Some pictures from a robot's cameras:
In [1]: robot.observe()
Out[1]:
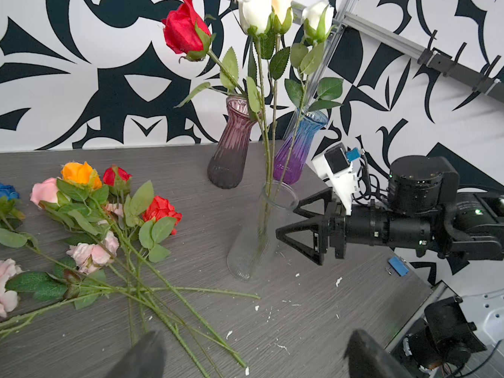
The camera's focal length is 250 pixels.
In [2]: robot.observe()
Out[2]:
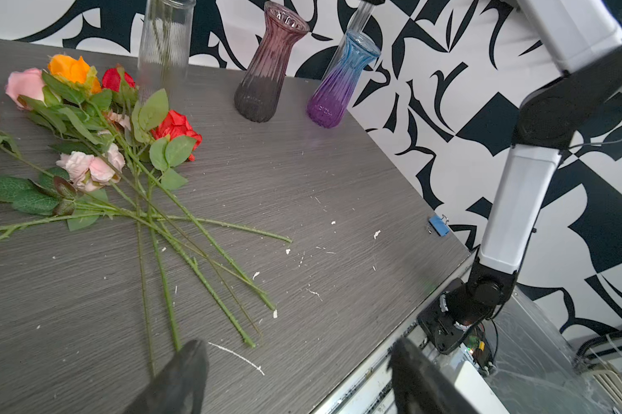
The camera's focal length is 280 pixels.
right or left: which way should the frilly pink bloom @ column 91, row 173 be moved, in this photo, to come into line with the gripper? right
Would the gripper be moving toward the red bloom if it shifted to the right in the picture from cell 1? no
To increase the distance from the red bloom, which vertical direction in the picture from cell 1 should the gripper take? down
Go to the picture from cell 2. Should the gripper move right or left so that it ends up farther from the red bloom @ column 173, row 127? right
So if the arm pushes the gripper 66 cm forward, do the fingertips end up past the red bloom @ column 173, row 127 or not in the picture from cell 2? yes
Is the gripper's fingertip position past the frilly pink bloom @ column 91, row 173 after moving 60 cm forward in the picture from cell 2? yes
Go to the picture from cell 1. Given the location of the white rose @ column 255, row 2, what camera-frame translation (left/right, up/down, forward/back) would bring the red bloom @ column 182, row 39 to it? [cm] 8.8 cm to the right / 2.7 cm up / 2.1 cm back
